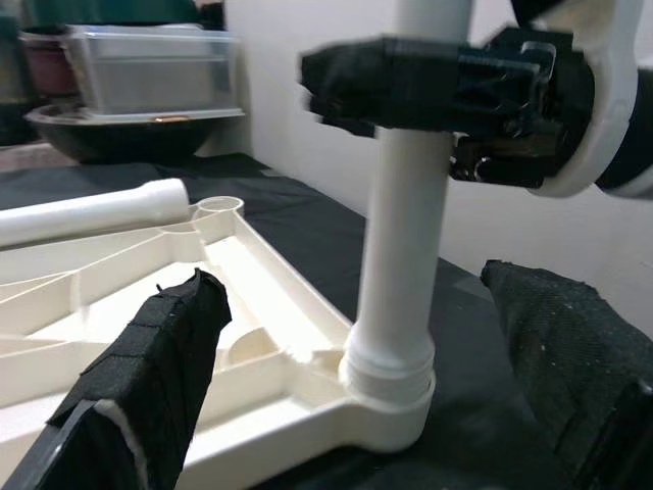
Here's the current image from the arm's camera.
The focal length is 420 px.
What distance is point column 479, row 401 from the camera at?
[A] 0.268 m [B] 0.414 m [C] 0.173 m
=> A
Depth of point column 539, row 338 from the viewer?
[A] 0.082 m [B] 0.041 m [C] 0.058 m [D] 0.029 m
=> A
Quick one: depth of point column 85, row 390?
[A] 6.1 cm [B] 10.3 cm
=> A
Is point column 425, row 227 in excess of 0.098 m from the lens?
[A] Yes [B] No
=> A
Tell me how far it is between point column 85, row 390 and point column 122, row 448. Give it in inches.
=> 0.4 in
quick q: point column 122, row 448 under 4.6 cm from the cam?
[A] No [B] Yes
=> A
